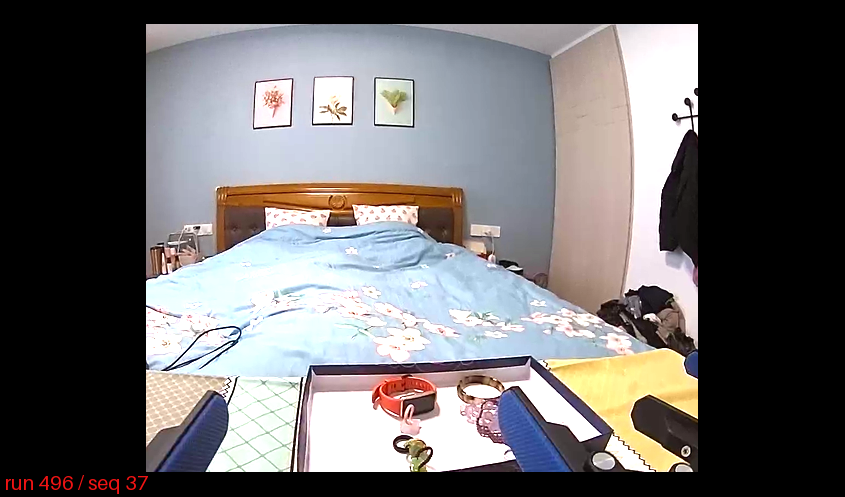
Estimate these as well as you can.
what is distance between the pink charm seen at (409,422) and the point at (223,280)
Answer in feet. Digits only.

3.5

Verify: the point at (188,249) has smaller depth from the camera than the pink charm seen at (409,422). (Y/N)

N.

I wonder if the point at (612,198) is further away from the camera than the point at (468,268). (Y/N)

Y.

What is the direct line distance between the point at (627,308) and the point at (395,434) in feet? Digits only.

5.7

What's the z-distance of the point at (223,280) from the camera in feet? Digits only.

3.5

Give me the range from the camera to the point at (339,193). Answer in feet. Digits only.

7.6

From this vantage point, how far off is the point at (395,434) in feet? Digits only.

1.0

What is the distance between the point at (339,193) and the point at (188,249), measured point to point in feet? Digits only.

4.1

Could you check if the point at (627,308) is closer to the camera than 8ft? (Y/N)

Y.

